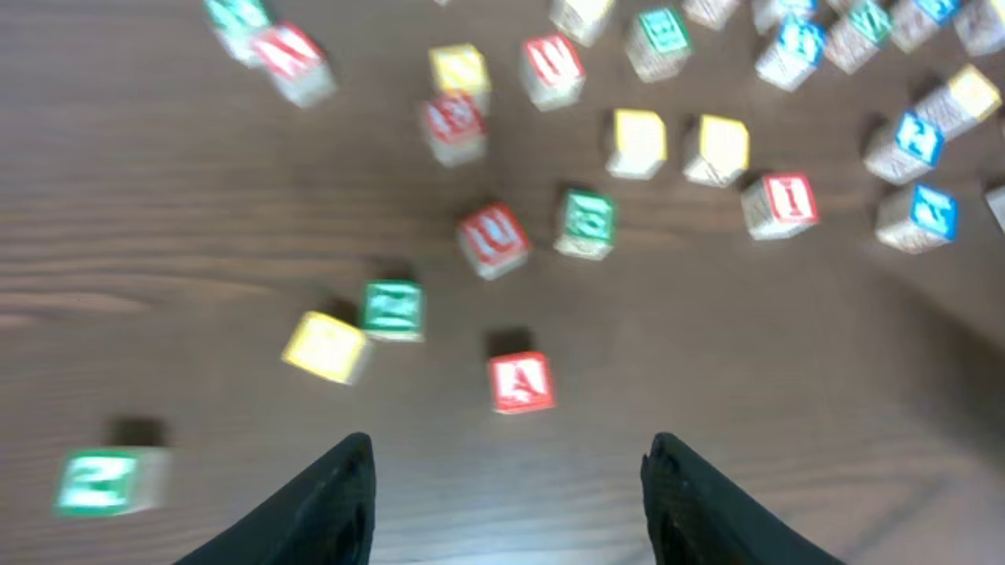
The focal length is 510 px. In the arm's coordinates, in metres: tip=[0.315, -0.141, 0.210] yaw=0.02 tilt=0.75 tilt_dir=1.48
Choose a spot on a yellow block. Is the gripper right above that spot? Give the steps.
Yellow block: pixel (325, 346)
Going straight down, the gripper lands at: (464, 444)
Gap right in the picture ≈ -0.078 m
Gap up in the picture ≈ 0.051 m
Picture right, in the arm's axes = (cos(yaw), sin(yaw)) = (cos(0.02), sin(0.02)) = (1.000, 0.020)
Picture up, in the arm's axes = (-sin(yaw), cos(yaw)) = (-0.020, 1.000)
Move = gap right × picture right + gap up × picture up = -0.078 × (1.000, 0.020) + 0.051 × (-0.020, 1.000) = (-0.079, 0.049) m
New position = tip + move = (0.315, -0.141) + (-0.079, 0.049) = (0.236, -0.092) m
Distance to move = √((-0.079)² + 0.049²) = 0.093 m
Lined up (within 0.02 m)? 0.093 ≥ 0.02, so no
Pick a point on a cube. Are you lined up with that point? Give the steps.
Cube: pixel (518, 371)
Going straight down, the gripper lands at: (464, 444)
Gap right in the picture ≈ 0.028 m
Gap up in the picture ≈ 0.039 m
Picture right, in the arm's axes = (cos(yaw), sin(yaw)) = (cos(0.02), sin(0.02)) = (1.000, 0.020)
Picture up, in the arm's axes = (-sin(yaw), cos(yaw)) = (-0.020, 1.000)
Move = gap right × picture right + gap up × picture up = 0.028 × (1.000, 0.020) + 0.039 × (-0.020, 1.000) = (0.027, 0.040) m
New position = tip + move = (0.315, -0.141) + (0.027, 0.040) = (0.342, -0.101) m
Distance to move = √(0.027² + 0.040²) = 0.048 m
Lined up (within 0.02 m)? 0.048 ≥ 0.02, so no
